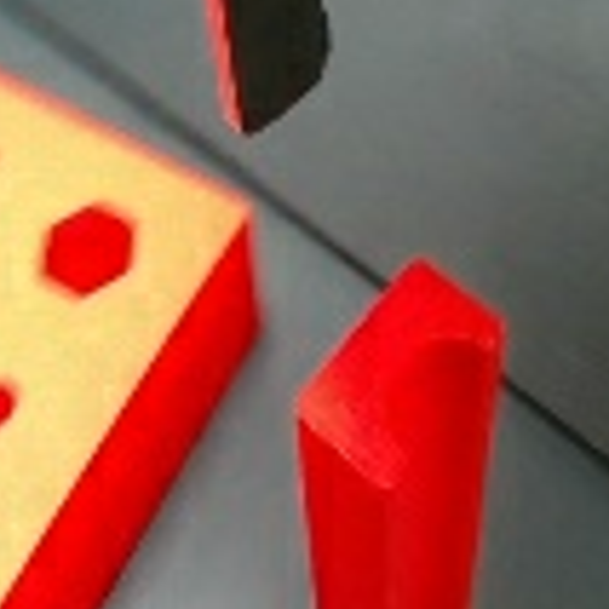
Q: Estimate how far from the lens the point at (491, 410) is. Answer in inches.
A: It's about 7.3 in away.
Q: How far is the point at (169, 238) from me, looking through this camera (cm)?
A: Somewhere near 33.6 cm.
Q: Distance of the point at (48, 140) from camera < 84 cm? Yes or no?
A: Yes.
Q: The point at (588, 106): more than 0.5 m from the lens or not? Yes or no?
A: No.
